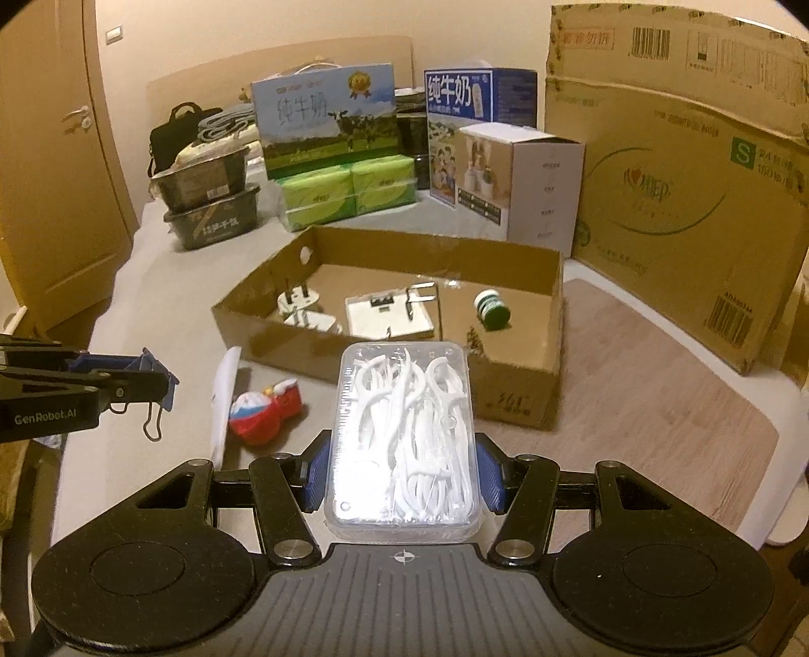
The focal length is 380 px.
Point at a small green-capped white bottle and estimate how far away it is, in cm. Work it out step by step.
Pixel: (492, 310)
Endpoints: (479, 293), (504, 329)
Size in pixels = √((504 - 479)² + (329 - 293)²) = 44 px
Actual size ≈ 4.8 cm
Depth = focal length × actual size / size in pixels = 380 × 4.8 / 44 = 41.5 cm
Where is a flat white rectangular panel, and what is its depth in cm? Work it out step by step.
Pixel: (390, 316)
Endpoints: (347, 320), (426, 309)
Size in pixels = √((426 - 347)² + (320 - 309)²) = 80 px
Actual size ≈ 9.1 cm
Depth = focal length × actual size / size in pixels = 380 × 9.1 / 80 = 43.2 cm
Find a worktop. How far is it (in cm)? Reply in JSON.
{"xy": [167, 283], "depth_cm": 55.7}
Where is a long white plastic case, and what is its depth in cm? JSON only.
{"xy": [225, 400], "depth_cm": 30.6}
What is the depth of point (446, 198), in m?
0.71
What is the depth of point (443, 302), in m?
0.45
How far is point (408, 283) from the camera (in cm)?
48.2
